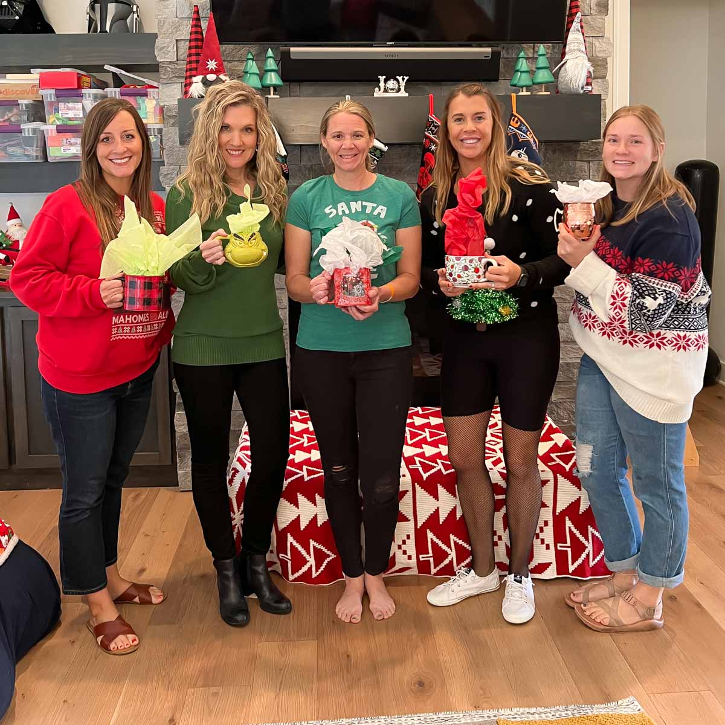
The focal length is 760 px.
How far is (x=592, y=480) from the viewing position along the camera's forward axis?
6.98 ft

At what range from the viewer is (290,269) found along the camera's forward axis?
6.60ft

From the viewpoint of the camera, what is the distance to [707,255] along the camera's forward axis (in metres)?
4.46

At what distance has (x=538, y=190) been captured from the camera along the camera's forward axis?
198 cm

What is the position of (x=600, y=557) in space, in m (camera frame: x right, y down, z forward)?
(0.76, 0.62, 2.41)

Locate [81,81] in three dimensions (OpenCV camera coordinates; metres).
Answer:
(-1.21, -1.21, 3.25)

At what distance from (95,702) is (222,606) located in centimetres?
45

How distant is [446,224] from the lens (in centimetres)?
189

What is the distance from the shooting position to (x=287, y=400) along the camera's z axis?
2.13 meters

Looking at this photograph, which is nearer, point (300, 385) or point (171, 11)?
point (300, 385)

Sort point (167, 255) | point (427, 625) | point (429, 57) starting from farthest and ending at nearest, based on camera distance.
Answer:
point (429, 57) → point (427, 625) → point (167, 255)

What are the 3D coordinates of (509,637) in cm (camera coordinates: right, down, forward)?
(41, 77, 211)

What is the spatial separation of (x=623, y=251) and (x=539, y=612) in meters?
1.09

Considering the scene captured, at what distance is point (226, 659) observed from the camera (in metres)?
2.03

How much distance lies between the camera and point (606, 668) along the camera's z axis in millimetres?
1965

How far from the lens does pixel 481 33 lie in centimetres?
307

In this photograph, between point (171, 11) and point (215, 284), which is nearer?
point (215, 284)

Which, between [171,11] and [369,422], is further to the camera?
[171,11]

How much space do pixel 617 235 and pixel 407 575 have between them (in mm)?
1273

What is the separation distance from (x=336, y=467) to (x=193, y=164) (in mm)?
895

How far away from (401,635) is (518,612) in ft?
1.13

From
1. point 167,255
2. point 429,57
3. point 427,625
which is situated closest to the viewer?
point 167,255

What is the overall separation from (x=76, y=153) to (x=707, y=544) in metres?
3.00
